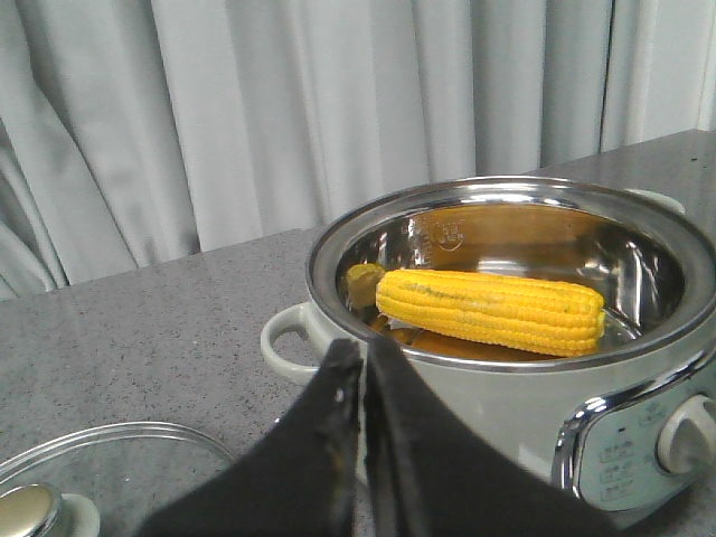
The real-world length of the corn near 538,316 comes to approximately 154 millimetres.
